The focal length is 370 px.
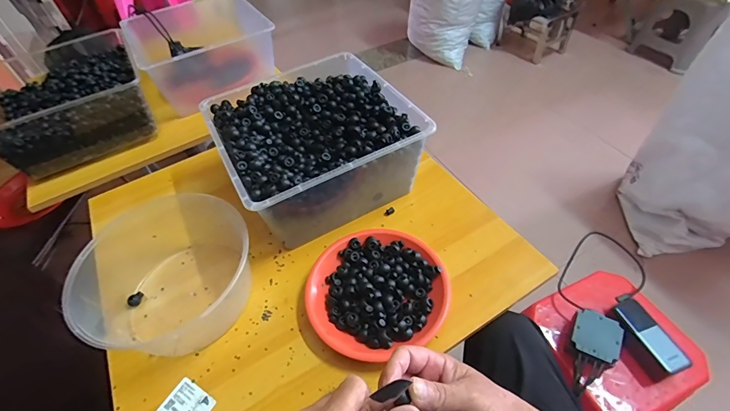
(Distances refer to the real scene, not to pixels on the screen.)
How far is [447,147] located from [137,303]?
112.1 cm

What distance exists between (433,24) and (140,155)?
4.348ft

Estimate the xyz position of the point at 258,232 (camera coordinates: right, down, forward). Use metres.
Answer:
(-0.178, 0.046, 0.612)

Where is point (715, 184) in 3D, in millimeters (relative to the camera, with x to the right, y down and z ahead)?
(861, -52, 904)

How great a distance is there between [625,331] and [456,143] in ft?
2.901

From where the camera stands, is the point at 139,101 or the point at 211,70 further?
the point at 211,70

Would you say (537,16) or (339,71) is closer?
(339,71)

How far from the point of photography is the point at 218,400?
0.460m

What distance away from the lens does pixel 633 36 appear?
1.677 metres

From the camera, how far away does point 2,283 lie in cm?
61.7

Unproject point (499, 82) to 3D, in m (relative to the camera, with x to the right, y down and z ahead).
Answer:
(0.582, -0.534, 1.592)

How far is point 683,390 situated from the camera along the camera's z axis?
0.613 m

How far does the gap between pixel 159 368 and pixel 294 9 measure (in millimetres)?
2417

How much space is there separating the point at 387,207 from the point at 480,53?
1.418 meters

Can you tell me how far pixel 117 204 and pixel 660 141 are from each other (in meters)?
1.322

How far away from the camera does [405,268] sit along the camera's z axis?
53.1 cm

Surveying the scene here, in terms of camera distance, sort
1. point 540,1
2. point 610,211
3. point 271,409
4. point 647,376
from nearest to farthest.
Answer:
point 271,409 < point 647,376 < point 610,211 < point 540,1

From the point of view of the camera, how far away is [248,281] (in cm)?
56.4

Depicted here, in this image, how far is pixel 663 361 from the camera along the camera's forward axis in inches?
23.91

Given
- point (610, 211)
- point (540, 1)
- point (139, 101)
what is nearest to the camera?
point (139, 101)

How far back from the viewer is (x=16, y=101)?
2.565 ft

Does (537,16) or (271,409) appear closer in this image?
(271,409)

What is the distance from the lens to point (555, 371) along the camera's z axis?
46.6 centimetres
